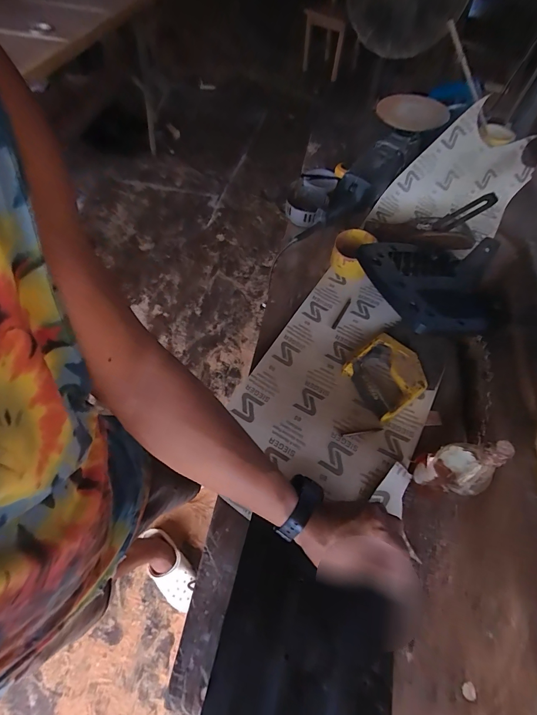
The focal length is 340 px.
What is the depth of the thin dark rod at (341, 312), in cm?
70.5
